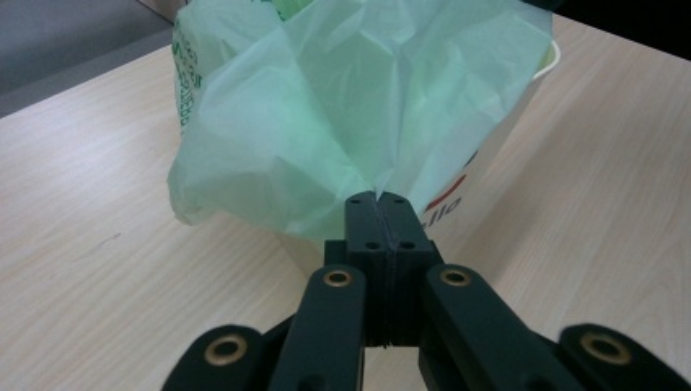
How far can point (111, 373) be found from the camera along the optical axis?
0.699ft

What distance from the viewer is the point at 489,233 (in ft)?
0.922

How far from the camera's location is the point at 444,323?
0.063 metres

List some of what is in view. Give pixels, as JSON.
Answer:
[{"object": "bin wall", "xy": [491, 155]}]

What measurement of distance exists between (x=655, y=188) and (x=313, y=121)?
339mm

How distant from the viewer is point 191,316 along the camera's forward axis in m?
0.235

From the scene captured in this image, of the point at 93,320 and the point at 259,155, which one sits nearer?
the point at 259,155

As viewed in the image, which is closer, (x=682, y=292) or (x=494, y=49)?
(x=494, y=49)

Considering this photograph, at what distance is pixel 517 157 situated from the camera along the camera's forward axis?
332mm

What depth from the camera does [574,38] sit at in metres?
0.466

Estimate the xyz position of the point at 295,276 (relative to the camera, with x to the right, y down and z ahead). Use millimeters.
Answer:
(-35, 58, 254)

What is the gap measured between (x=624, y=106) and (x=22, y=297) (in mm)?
569

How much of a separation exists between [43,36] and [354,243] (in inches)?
85.38

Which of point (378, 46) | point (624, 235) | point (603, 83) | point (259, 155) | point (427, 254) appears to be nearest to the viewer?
point (427, 254)

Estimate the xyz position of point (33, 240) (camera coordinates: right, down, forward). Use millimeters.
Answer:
(-235, 33, 265)

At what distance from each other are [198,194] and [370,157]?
0.251ft

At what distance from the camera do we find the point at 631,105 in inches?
15.17

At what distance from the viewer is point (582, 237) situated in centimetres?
28.1
